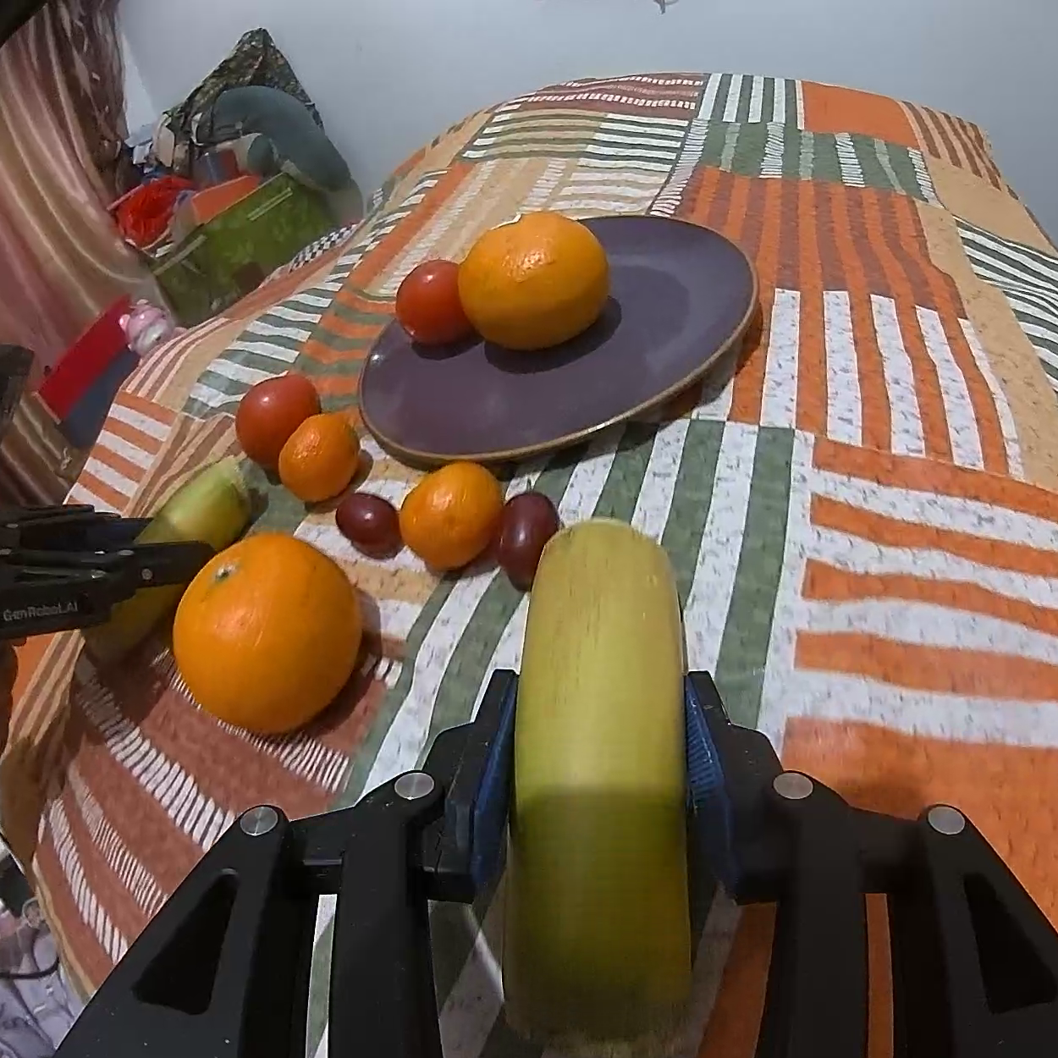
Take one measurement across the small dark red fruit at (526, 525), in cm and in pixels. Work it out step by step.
Actual size ≈ 2.5 cm
Edge pixels: (505, 572), (542, 494)
Size in pixels = √((542 − 505)² + (572 − 494)²) = 86 px
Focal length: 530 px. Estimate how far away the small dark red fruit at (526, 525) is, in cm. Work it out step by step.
Depth = focal length × actual size / size in pixels = 530 × 2.5 / 86 = 15.4 cm
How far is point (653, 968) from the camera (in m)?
0.071
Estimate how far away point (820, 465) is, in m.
0.157
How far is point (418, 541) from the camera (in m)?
0.151
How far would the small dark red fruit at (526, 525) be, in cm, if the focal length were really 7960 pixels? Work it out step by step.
Depth = focal length × actual size / size in pixels = 7960 × 2.5 / 86 = 231.4 cm
